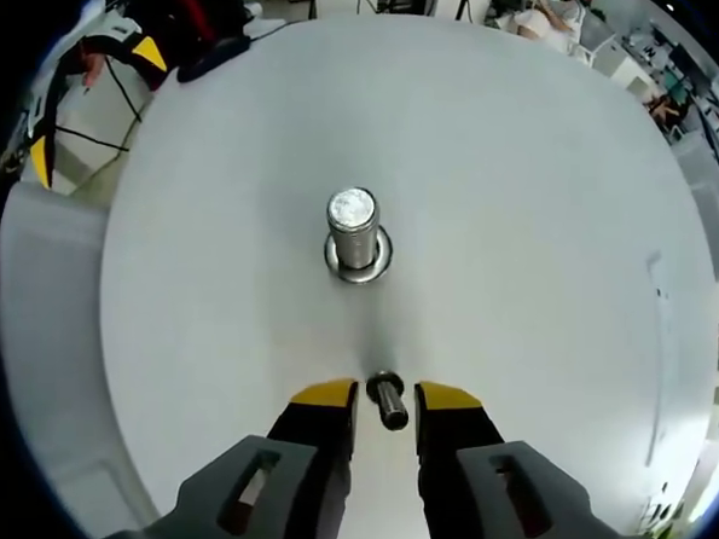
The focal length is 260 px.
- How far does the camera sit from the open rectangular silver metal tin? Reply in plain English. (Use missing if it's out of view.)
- missing
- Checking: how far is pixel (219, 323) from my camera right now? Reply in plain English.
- I'd say 14.4 cm.
